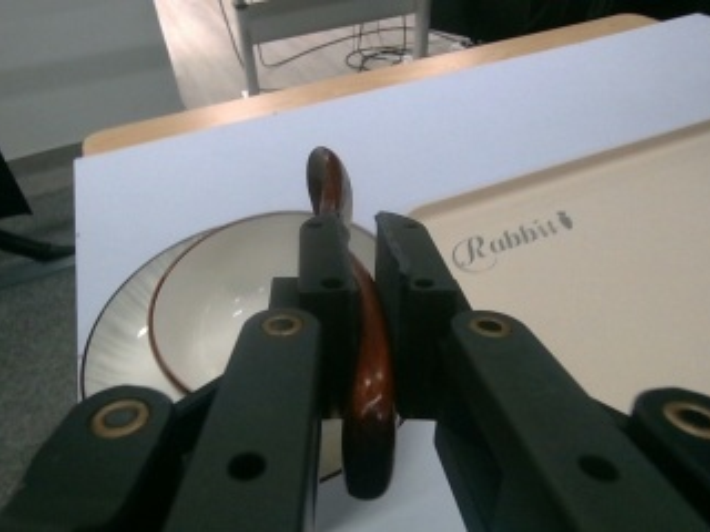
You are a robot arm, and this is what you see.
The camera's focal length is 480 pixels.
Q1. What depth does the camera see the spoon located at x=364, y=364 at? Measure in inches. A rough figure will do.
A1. Depth: 3 inches.

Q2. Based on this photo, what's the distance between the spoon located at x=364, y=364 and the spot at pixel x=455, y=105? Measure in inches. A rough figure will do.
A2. Somewhere around 18 inches.

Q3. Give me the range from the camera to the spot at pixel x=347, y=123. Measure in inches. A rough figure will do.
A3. 19 inches, roughly.

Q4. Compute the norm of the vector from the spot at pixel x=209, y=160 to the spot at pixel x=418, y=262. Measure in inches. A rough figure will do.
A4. About 15 inches apart.

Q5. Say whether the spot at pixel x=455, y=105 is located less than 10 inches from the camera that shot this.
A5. nope

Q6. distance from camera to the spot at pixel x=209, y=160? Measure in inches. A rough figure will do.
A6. Around 17 inches.

